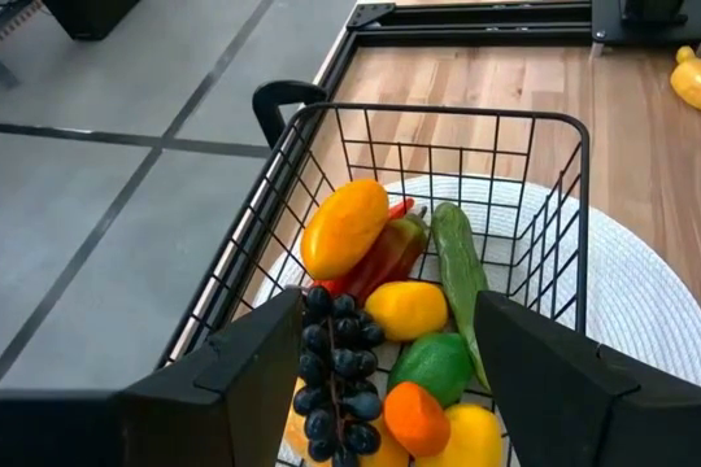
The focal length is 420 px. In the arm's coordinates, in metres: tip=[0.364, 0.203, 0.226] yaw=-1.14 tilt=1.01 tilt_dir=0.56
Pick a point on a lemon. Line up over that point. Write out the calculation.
Lemon: pixel (404, 309)
Going straight down, the gripper lands at: (439, 443)
Gap right in the image ~ -0.016 m
Gap up in the image ~ 0.095 m
Image right, in the arm's axes = (cos(yaw), sin(yaw)) = (cos(-1.14), sin(-1.14)) = (0.418, -0.909)
Image up, in the arm's axes = (-sin(yaw), cos(yaw)) = (0.909, 0.418)
Move = gap right * image right + gap up * image up = -0.016 * (0.418, -0.909) + 0.095 * (0.909, 0.418) = (0.080, 0.054) m
Target = tip + move = (0.364, 0.203) + (0.080, 0.054) = (0.444, 0.257) m
Length of the move = sqrt(0.080**2 + 0.054**2) = 0.097 m
Lined up to begin with (within 0.02 m)? 0.097 >= 0.02, so no
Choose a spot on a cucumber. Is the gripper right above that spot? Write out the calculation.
Cucumber: pixel (461, 280)
Going straight down, the gripper lands at: (439, 443)
Gap right in the image ~ 0.029 m
Gap up in the image ~ 0.121 m
Image right, in the arm's axes = (cos(yaw), sin(yaw)) = (cos(-1.14), sin(-1.14)) = (0.418, -0.909)
Image up, in the arm's axes = (-sin(yaw), cos(yaw)) = (0.909, 0.418)
Move = gap right * image right + gap up * image up = 0.029 * (0.418, -0.909) + 0.121 * (0.909, 0.418) = (0.122, 0.024) m
Target = tip + move = (0.364, 0.203) + (0.122, 0.024) = (0.486, 0.227) m
Length of the move = sqrt(0.122**2 + 0.024**2) = 0.124 m
Lined up (within 0.02 m)? 0.124 >= 0.02, so no
